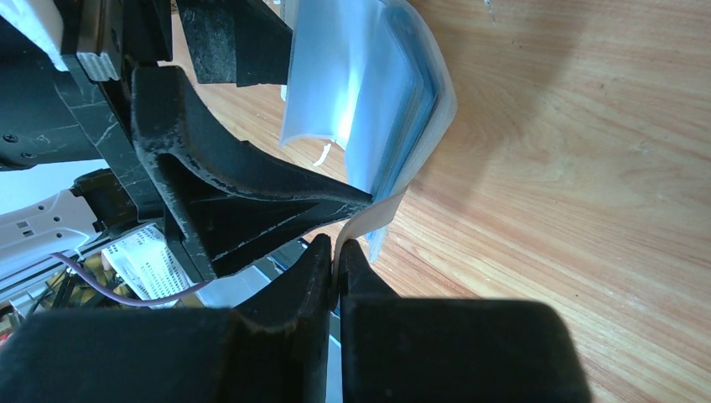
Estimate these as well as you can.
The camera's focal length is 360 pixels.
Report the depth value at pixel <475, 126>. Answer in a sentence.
The camera is 6.7 in from pixel <475, 126>.
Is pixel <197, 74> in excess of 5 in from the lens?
yes
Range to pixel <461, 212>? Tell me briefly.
8.0 in.
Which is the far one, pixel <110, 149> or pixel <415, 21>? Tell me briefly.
Looks like pixel <415, 21>.
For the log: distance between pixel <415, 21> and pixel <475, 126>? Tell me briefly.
~2.2 in
